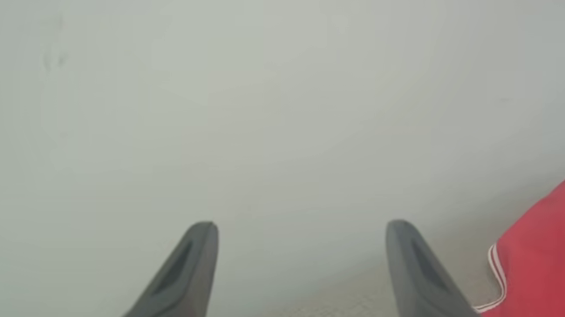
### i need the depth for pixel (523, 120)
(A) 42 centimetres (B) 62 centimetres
(B) 62 centimetres

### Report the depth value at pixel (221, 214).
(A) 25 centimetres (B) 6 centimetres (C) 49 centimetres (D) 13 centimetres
(C) 49 centimetres

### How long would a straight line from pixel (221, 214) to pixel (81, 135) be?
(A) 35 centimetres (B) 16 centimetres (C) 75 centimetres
(B) 16 centimetres

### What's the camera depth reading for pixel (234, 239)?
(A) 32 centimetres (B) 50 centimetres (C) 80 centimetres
(B) 50 centimetres

